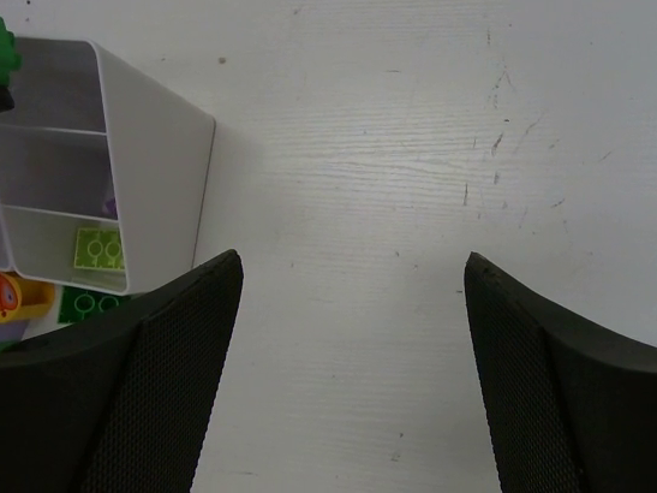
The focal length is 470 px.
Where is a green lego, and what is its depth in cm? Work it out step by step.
Position in the image: (97, 245)
Edges: (98, 270), (100, 229)
Size in pixels = √((100 − 98)² + (270 − 229)²) = 41 px
Real size ≈ 3.2 cm
Depth = focal length × real size / size in pixels = 470 × 3.2 / 41 = 36.7 cm
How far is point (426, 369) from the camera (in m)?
0.334
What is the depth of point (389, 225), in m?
0.350
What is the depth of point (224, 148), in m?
0.383
